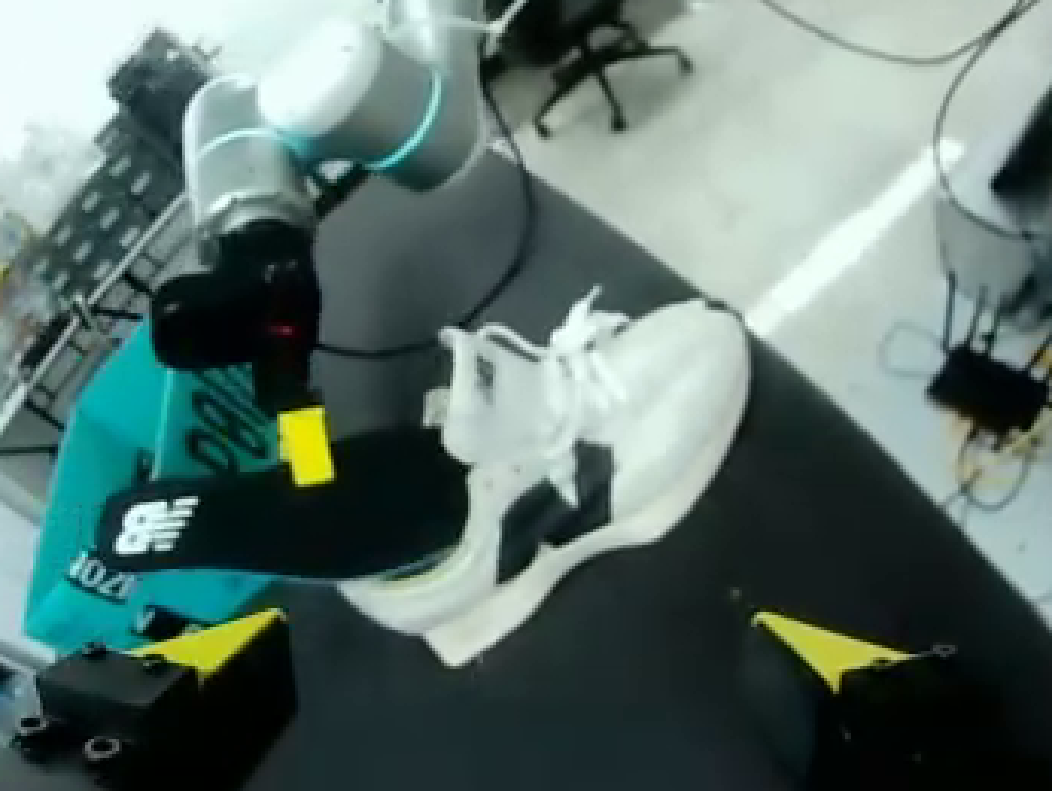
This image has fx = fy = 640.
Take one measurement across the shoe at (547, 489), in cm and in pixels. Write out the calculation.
Physical size: about 22.7 cm
Edges: (486, 649), (615, 315)
Size in the image = sqrt((615 - 486)^2 + (649 - 315)^2) = 358 px
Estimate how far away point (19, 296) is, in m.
2.65
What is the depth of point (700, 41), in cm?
230.3
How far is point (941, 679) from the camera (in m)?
0.07
